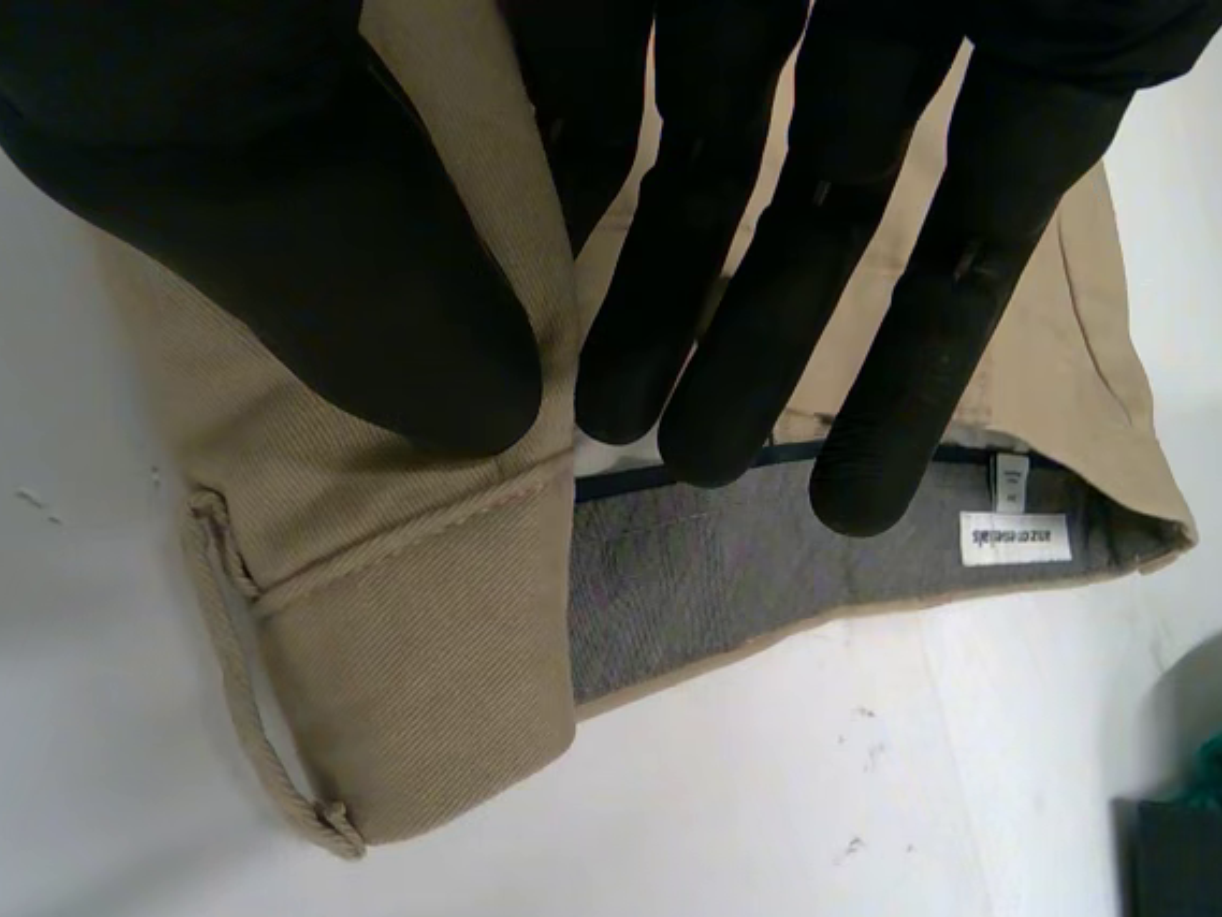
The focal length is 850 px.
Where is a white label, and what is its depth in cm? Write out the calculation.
Pixel: (1010, 467)
Opposite edges: (1009, 512), (1013, 455)
Size in pixels = sqrt((1013 - 1009)^2 + (512 - 455)^2) = 57 px
Physical size ≈ 2.1 cm
Distance = focal length * physical size / size in pixels = 850 * 2.1 / 57 = 31.3 cm
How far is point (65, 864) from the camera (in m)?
0.12
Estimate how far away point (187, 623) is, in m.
0.13
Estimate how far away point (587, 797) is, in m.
0.17
